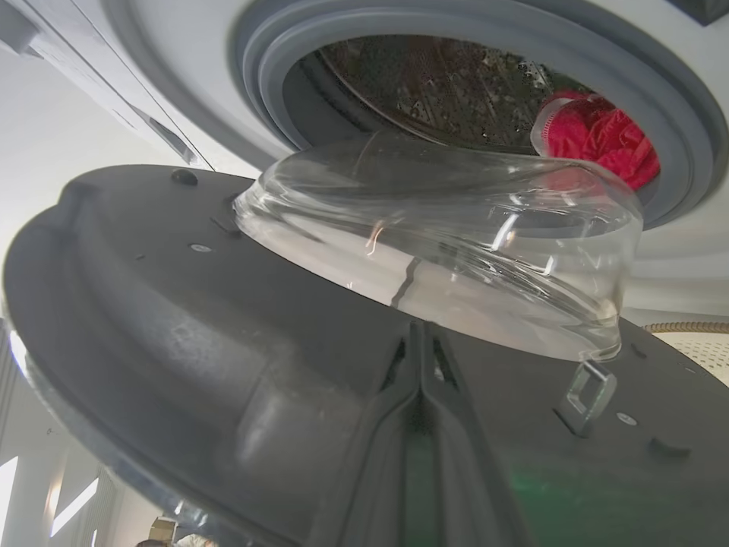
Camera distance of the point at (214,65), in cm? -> Somewhere near 23.7 centimetres.
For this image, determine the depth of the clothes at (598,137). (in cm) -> Close to 30.1 centimetres.
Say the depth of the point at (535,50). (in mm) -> 135 millimetres from the camera.
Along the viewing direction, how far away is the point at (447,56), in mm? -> Estimated at 468 millimetres.
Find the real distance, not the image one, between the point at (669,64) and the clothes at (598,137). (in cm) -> About 20.6 centimetres.
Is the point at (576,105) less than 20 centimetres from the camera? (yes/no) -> No.
